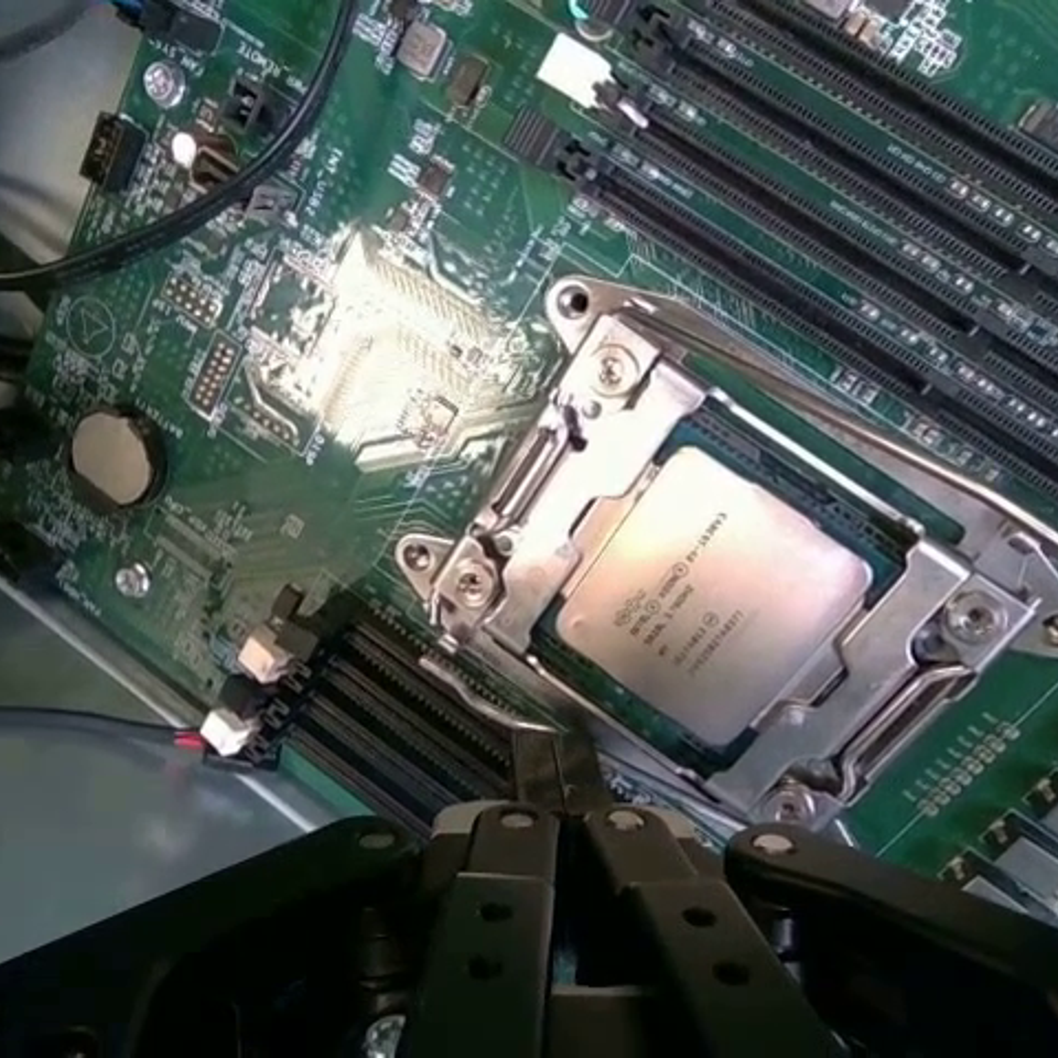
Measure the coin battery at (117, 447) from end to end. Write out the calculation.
True size ~ 2.2 cm
Opposite edges: (117, 406), (117, 508)
Size in the image = 508 - 406 = 102 px
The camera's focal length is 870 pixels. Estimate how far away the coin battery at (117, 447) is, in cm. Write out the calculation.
Distance = focal length * true size / size in the image = 870 * 2.2 / 102 = 18.8 cm
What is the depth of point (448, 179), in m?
0.150
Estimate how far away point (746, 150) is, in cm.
13.2
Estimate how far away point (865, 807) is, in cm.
15.5
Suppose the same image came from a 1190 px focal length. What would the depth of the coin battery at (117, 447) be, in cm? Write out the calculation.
Distance = focal length * true size / size in the image = 1190 * 2.2 / 102 = 25.7 cm
